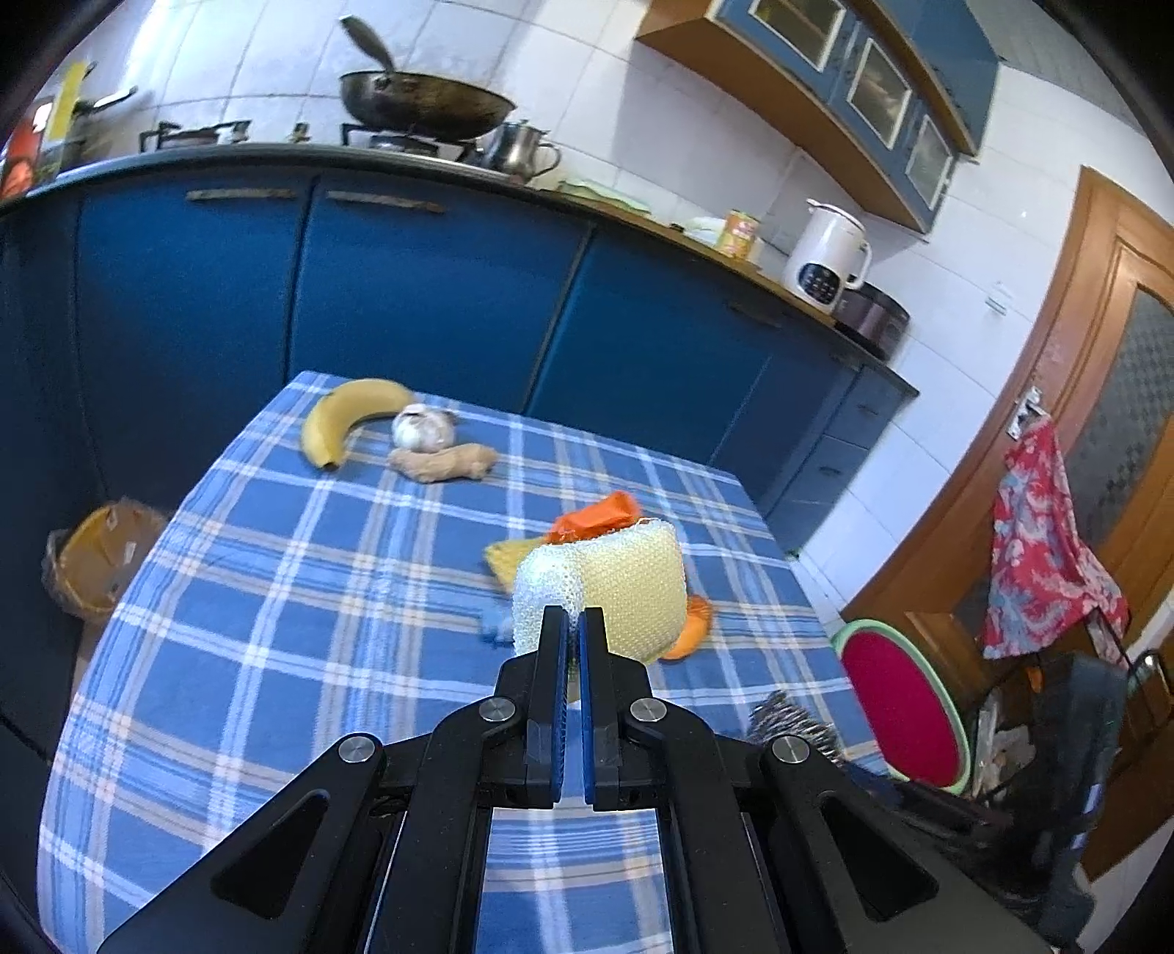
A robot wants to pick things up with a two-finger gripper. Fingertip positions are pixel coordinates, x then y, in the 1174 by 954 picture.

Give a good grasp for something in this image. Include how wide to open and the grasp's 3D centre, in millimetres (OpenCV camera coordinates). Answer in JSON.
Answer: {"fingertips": [[378, 428], [465, 440]], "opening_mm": 81, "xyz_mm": [-139, -60, 386]}

